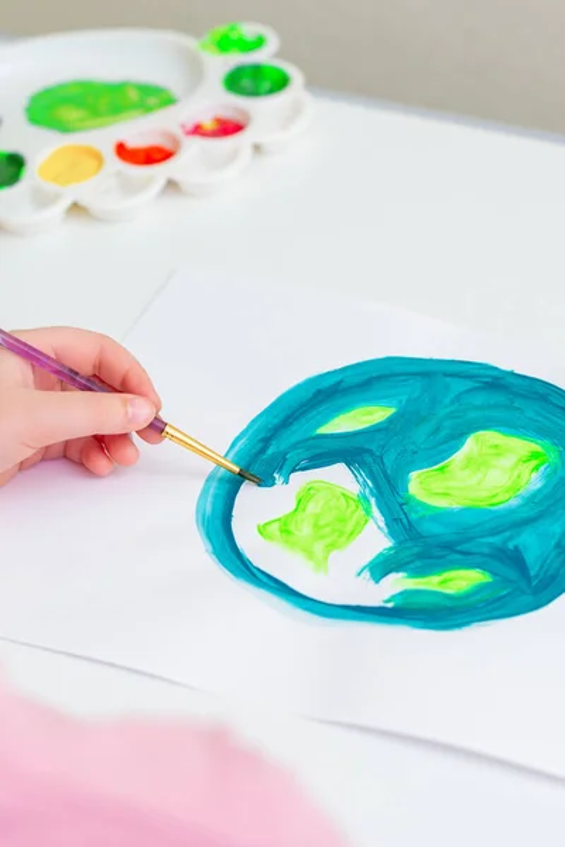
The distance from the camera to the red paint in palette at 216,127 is 33.9 inches.
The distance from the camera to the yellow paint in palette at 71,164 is 33.1 inches.
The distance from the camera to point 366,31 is 42.7 inches.
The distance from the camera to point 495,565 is 26.2 inches.
